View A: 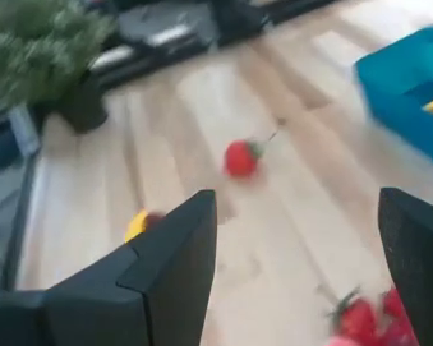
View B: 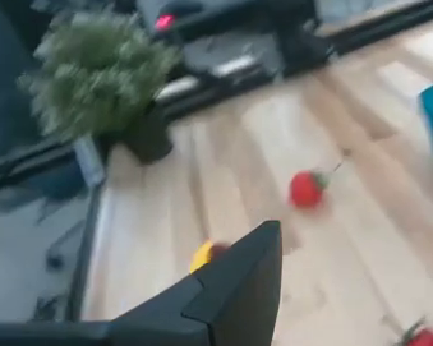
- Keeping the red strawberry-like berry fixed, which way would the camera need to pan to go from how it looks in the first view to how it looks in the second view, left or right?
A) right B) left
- B
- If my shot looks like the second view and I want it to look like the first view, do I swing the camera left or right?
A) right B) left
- A
